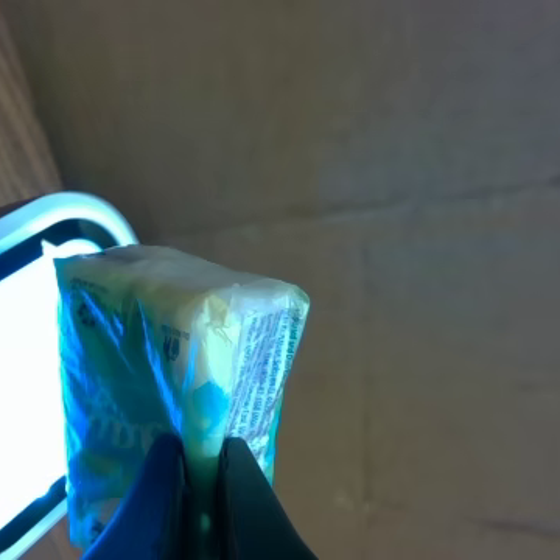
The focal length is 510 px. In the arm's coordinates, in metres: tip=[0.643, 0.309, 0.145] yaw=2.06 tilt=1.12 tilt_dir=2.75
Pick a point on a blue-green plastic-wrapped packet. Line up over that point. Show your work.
Blue-green plastic-wrapped packet: at (182, 327)
Where the gripper would land: (105, 448)
Gap right in the image ≈ -0.016 m, after correcting for the viewing angle (in raw pixels, the point is right of the landing spot)
Gap up in the image ≈ 0.025 m
Image right, in the arm's axes = (cos(yaw), sin(yaw)) = (cos(2.06), sin(2.06)) = (-0.470, 0.883)
Image up, in the arm's axes = (-sin(yaw), cos(yaw)) = (-0.883, -0.470)
Move = gap right × image right + gap up × image up = -0.016 × (-0.470, 0.883) + 0.025 × (-0.883, -0.470) = (-0.015, -0.026) m
Target = tip + move = (0.643, 0.309) + (-0.015, -0.026) = (0.628, 0.283) m
Length of the move = √((-0.015)² + (-0.026)²) = 0.030 m
Already lined up (within 0.02 m)? 0.030 ≥ 0.02, so no
